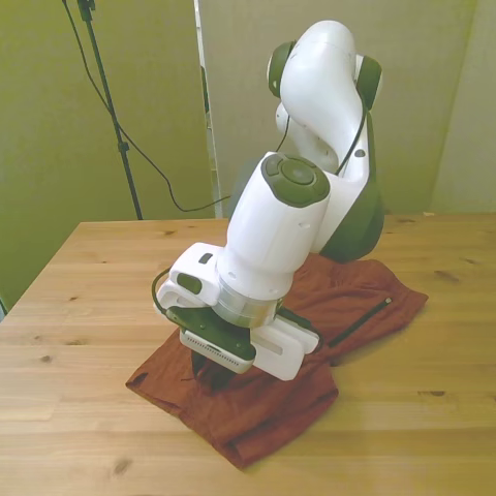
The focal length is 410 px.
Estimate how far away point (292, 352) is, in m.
0.475
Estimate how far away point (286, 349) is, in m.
0.477
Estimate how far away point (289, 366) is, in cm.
48.8
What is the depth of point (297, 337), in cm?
46.9
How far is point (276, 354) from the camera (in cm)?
48.7
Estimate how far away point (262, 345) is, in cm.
48.8
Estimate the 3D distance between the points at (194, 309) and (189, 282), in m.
0.053
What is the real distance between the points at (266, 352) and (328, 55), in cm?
42.8
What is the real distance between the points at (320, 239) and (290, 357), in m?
0.142
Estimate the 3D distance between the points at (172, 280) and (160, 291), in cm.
3.0
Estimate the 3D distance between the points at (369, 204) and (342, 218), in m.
0.037
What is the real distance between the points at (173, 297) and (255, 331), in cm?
10.9
